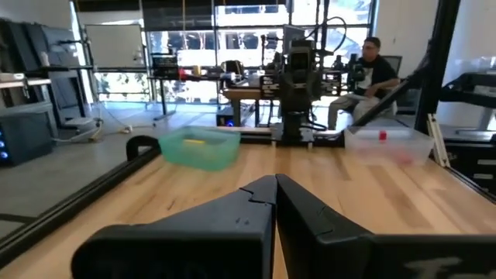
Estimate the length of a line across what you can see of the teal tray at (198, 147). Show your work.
True size ≈ 19.9 cm
Edges: (158, 140), (237, 153)
Apparent size = √((237 − 158)² + (153 − 140)²) = 80 px
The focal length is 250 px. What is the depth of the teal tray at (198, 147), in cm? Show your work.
Distance = focal length × true size / apparent size = 250 × 19.9 / 80 = 62.2 cm
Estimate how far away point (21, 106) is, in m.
2.927
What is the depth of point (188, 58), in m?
4.110
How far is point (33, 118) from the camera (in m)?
2.820
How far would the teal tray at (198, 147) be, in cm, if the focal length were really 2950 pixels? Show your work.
Distance = focal length × true size / apparent size = 2950 × 19.9 / 80 = 733.8 cm
